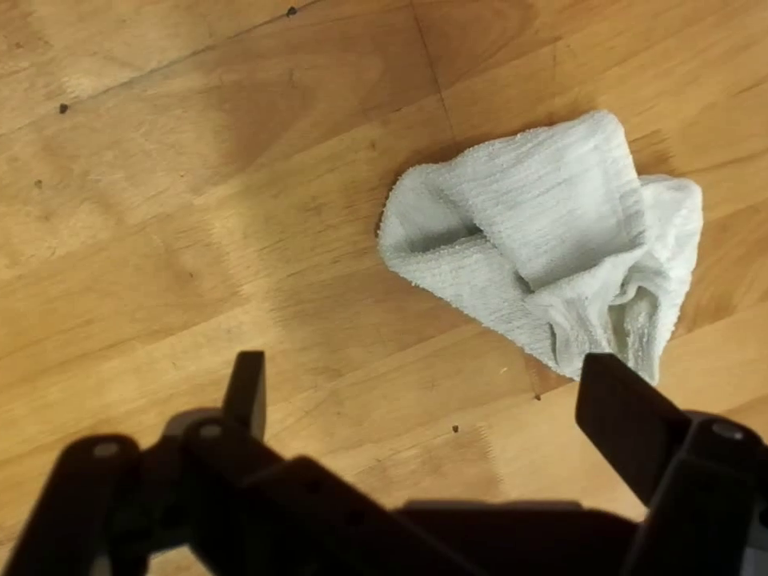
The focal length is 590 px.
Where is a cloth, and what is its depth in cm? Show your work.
Pixel: (544, 216)
Endpoints: (495, 331), (622, 126)
Size in pixels = sqrt((622 - 495)^2 + (331 - 126)^2) = 241 px
Physical size: about 14.1 cm
Distance from the camera = focal length * physical size / size in pixels = 590 * 14.1 / 241 = 34.5 cm
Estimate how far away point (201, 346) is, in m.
0.39
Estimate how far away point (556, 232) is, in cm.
34.9
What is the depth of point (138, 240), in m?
0.37
